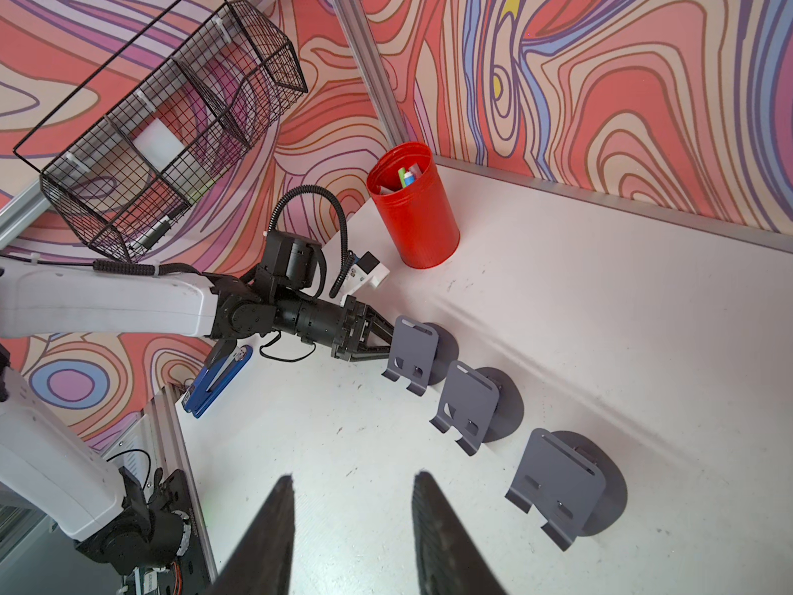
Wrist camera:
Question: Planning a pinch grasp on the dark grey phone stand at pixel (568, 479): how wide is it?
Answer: 104 millimeters

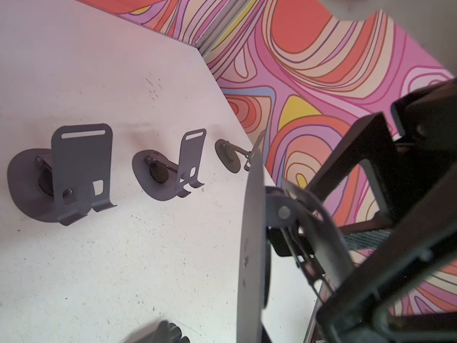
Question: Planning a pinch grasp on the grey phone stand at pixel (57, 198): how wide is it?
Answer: 98 millimeters

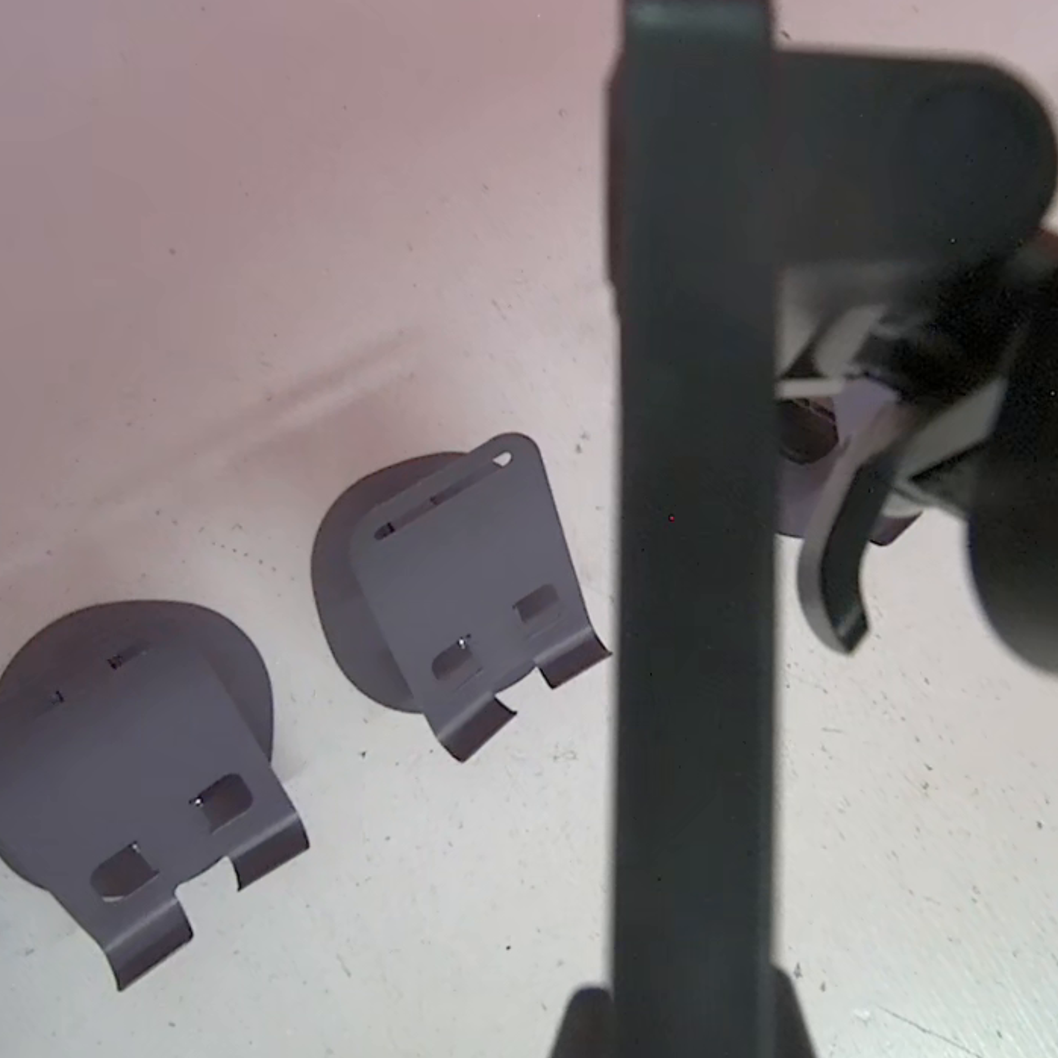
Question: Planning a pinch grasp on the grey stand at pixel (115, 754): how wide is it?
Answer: 90 millimeters

